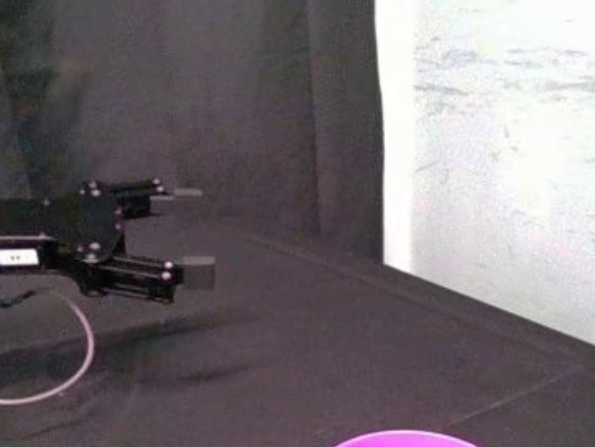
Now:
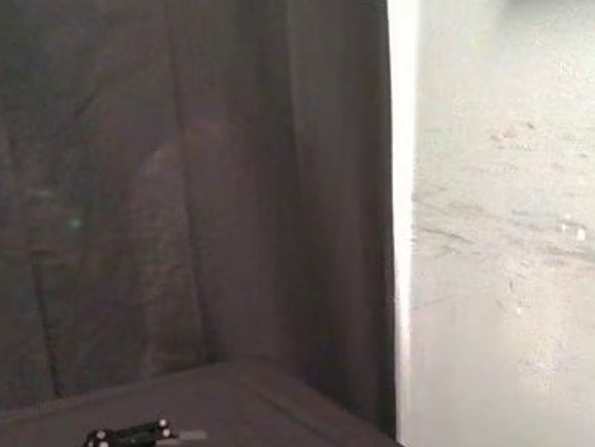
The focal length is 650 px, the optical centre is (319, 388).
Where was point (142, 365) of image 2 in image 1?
hidden
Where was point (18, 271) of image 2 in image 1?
out of view
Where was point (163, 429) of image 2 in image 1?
[157, 186]
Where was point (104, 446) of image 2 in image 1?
[96, 193]
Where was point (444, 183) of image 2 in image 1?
[438, 32]
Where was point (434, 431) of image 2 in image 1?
hidden
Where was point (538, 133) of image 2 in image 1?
out of view
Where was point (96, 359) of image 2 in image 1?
hidden
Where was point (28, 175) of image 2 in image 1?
out of view
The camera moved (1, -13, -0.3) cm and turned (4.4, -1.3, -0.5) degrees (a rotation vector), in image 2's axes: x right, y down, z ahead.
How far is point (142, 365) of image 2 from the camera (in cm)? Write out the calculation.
Match in image 1: hidden, so can't triangulate
Estimated depth ~ 87.1 cm
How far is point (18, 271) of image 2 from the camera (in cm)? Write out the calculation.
Match in image 1: out of view, so can't triangulate
Estimated depth ~ 74.7 cm
